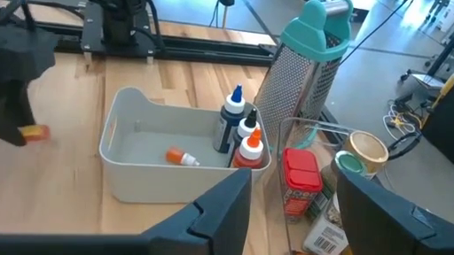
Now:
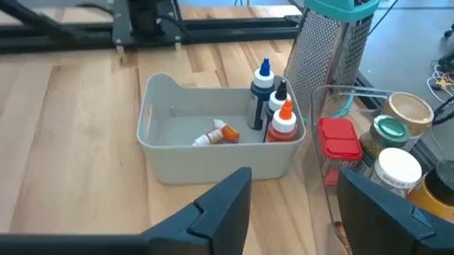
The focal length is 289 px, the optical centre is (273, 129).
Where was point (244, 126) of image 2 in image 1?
[209, 147]
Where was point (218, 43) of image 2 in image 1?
[191, 62]
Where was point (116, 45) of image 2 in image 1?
[84, 51]
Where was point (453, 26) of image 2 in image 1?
[408, 71]
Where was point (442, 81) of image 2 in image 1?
[396, 119]
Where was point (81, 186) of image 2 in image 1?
[24, 197]
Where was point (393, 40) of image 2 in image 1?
[355, 77]
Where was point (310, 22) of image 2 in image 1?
[284, 57]
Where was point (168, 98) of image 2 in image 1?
[135, 113]
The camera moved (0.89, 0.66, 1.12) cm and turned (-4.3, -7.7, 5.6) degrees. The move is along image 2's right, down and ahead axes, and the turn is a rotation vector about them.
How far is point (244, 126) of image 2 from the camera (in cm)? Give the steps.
Same point in image 1: (209, 147)
Lens distortion: small
With the camera's turn undone = (209, 147) rotated by (4.3, 7.7, -5.6) degrees = (250, 129)
Disparity in x = 250 - 244 = 6 px, too small to triangulate
Estimated depth ≈ 45.6 cm
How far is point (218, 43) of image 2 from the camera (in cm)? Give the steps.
Same point in image 1: (191, 62)
Lens distortion: small
With the camera's turn undone = (191, 62) rotated by (4.3, 7.7, -5.6) degrees = (223, 48)
Disparity in x = 223 - 218 = 5 px, too small to triangulate
Estimated depth ≈ 62.5 cm
